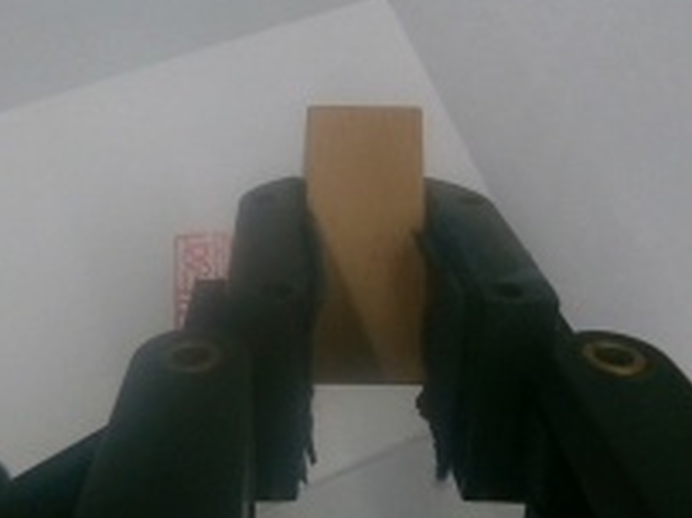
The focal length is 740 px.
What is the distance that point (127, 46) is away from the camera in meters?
0.18

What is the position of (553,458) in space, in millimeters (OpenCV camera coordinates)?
(20, 19, 75)

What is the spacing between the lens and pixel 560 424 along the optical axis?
0.07m

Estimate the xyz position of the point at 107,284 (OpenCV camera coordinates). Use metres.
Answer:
(-0.052, 0.006, 0.160)

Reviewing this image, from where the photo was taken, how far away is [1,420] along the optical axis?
0.15 meters

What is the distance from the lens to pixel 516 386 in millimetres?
79

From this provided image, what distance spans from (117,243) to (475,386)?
0.11 meters

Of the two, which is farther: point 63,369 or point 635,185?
point 635,185

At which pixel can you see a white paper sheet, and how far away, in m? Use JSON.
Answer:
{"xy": [18, 274], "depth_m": 0.158}

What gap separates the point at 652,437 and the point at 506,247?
1.18 inches

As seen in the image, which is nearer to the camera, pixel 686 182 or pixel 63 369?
pixel 63 369

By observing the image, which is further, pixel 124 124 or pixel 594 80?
pixel 594 80

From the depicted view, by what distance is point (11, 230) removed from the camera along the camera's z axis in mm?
161

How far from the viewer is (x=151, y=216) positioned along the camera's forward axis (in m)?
0.17

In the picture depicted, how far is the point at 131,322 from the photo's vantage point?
6.22 inches

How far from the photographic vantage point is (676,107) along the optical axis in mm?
193

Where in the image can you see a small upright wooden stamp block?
[363, 172]
